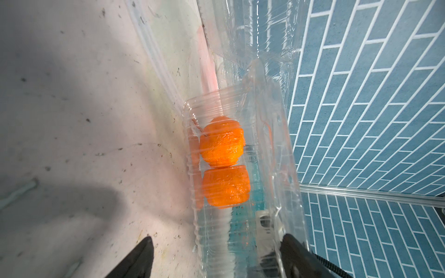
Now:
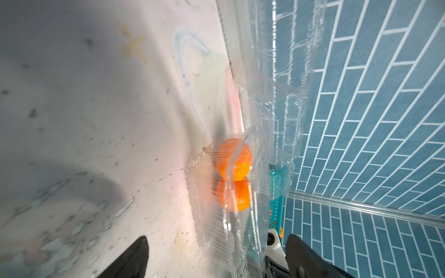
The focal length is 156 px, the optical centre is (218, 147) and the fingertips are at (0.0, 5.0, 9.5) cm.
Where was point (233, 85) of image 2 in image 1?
[208, 55]
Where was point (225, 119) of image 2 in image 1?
[201, 91]
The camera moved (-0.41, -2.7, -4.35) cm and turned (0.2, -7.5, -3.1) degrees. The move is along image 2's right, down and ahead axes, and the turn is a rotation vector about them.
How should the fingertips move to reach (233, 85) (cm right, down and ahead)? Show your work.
In image 1: (208, 55)
Lens distortion: small
With the camera's turn undone = (208, 55) rotated by (-0.2, 7.5, 3.1) degrees = (233, 56)
Shift in y = 56 - 85 = -29 px
Pixels from centre = 56 - 147 = -91 px
Depth = (focal length × move down - pixels from centre × move ahead) / shift = (156 × (-2.7) - (-91) × (-4.35)) / (-29) = (-421.2 - 395.85) / (-29) = -817.05 / (-29) = 28.2 cm
Right of the camera ≈ 2.8 cm
Down from the camera ≈ -10.5 cm
Offset = (right, down, depth) - fingertips = (2.8, -10.5, 28.2) - (0.0, 5.0, 9.5) = (2.8, -15.5, 18.7) cm
Between the fingers? no
